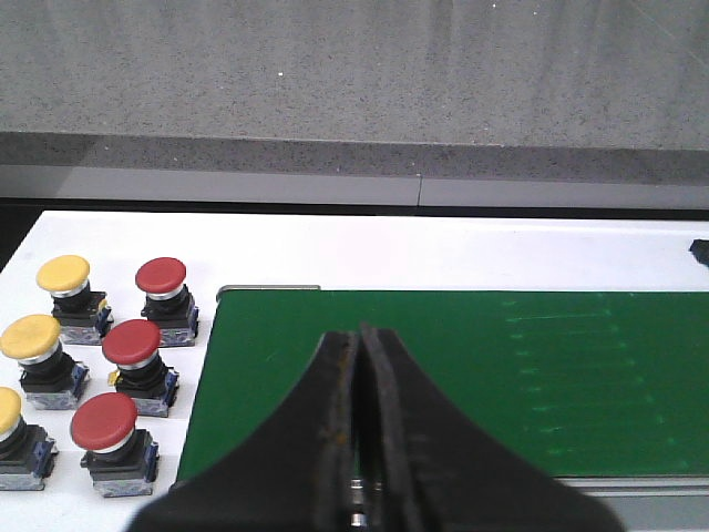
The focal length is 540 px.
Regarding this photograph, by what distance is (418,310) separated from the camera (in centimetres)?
41.2

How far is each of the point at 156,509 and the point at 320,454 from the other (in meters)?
0.02

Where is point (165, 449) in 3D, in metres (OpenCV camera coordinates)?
(-0.139, 0.150, 0.402)

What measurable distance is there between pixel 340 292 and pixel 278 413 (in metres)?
0.35

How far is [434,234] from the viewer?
0.59 metres

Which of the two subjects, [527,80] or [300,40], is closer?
[527,80]

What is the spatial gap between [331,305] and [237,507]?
0.36m

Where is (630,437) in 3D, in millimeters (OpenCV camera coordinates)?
(168, 119, 338)

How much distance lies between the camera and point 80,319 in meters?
0.45

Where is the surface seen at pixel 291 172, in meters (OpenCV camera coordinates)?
(-0.067, -0.075, 0.576)

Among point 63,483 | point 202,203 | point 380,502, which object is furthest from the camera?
point 202,203

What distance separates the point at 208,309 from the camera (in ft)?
1.64

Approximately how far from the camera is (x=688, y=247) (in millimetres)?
574

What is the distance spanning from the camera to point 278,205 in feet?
2.00

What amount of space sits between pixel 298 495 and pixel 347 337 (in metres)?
0.05

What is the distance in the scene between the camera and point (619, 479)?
0.32m

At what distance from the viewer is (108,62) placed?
66.7cm

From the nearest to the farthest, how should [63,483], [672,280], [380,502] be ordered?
[380,502], [63,483], [672,280]

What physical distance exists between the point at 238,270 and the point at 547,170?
0.33m

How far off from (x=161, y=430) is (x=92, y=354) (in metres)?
0.10

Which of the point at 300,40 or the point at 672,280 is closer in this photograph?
the point at 672,280

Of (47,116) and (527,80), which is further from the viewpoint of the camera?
(527,80)

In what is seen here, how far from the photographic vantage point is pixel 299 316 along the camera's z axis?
40.6 cm
